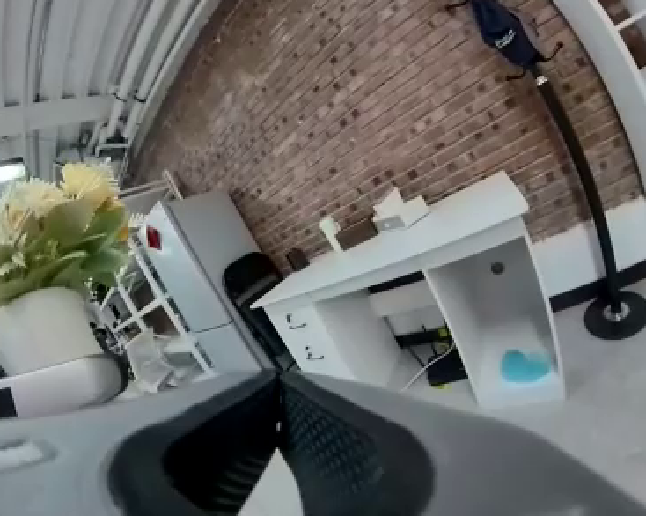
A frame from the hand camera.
Prompt: For this image, determine the depth of the spot at pixel [477, 97].
A. 1.86 metres
B. 0.58 metres
C. 3.34 metres
D. 1.04 metres
Response: D. 1.04 metres

Prompt: camera to the spot at pixel [384, 344] distance pls
A. 1.56 metres
B. 1.09 metres
Response: A. 1.56 metres

Prompt: Between the spot at pixel [349, 361] and the spot at pixel [338, 249], how much farther out is the latter?
A. 0.34 metres
B. 0.24 metres
Response: B. 0.24 metres

Prompt: Depth reading at the spot at pixel [310, 340]?
A. 1.31 metres
B. 4.96 metres
C. 2.55 metres
Response: A. 1.31 metres

Prompt: The spot at pixel [73, 110] — depth?
A. 0.58 metres
B. 1.47 metres
C. 2.34 metres
D. 0.93 metres
Response: B. 1.47 metres

Prompt: Is the spot at pixel [476, 85] in excess of 2 metres from the lens?
A. No
B. Yes
Response: A. No

Prompt: Compute the norm of the vector from the spot at pixel [310, 340] to the spot at pixel [384, 344].
A. 0.50 metres
B. 0.28 metres
Response: A. 0.50 metres

